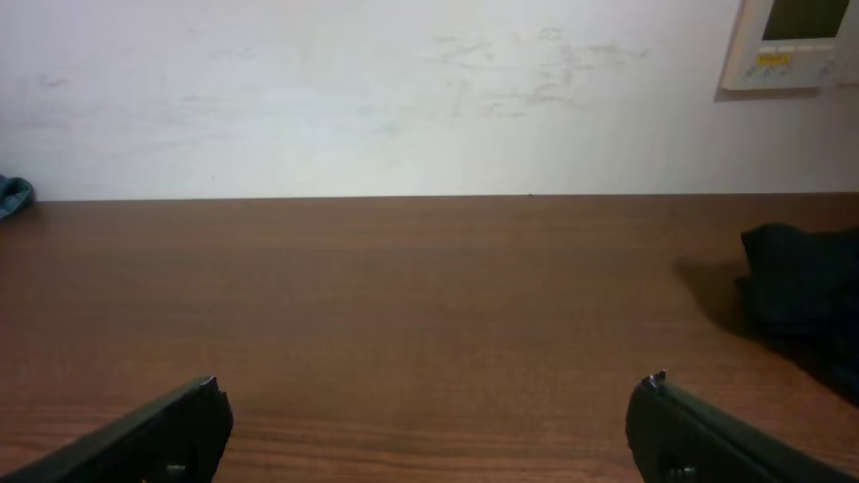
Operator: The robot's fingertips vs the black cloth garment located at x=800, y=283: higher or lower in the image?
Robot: lower
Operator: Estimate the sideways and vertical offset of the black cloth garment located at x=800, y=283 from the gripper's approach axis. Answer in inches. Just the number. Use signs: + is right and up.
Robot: (11.0, -3.7)
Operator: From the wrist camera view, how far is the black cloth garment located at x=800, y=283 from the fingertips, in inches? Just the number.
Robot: 14.3
